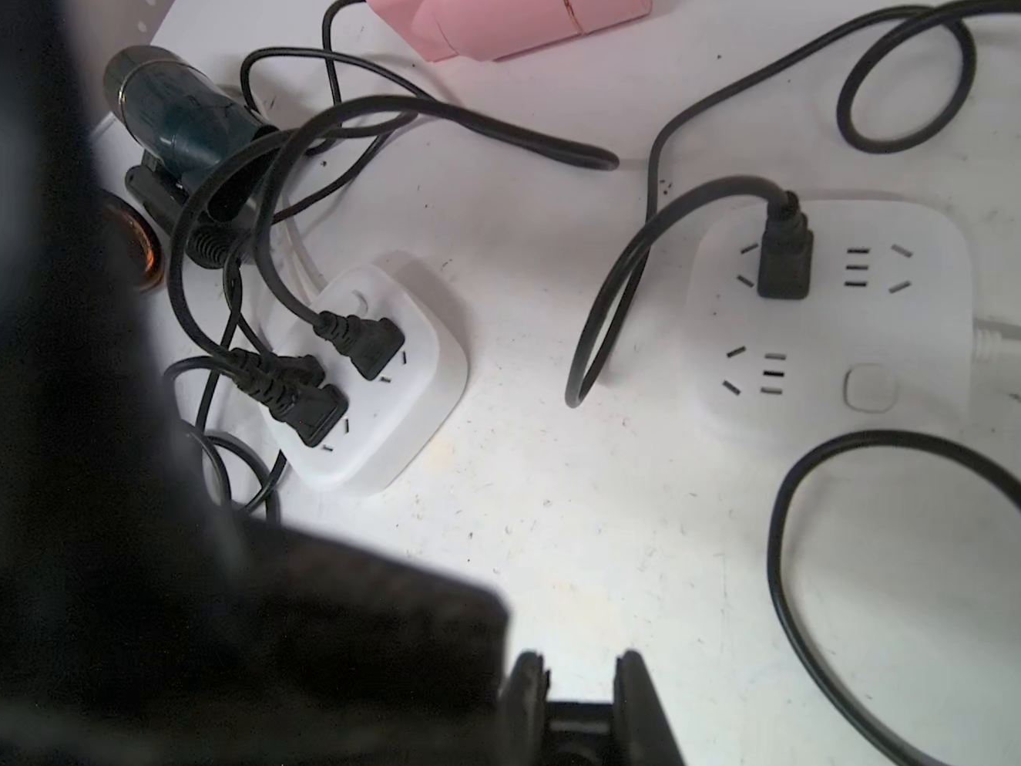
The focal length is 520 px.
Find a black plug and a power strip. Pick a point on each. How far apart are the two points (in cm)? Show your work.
Black plug: pixel (786, 251), depth ≈ 18.2 cm
Power strip: pixel (832, 363), depth ≈ 18.7 cm
Difference in the image plane ≈ 4.1 cm
Depth difference = 18.7 - 18.2 = 0.5 cm
Total distance = sqrt(difference in the image plane^2 + depth difference^2) = sqrt(4.1^2 + 0.5^2) = 4.1 cm
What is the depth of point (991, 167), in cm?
21.7
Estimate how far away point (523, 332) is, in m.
0.271
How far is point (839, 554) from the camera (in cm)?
19.6
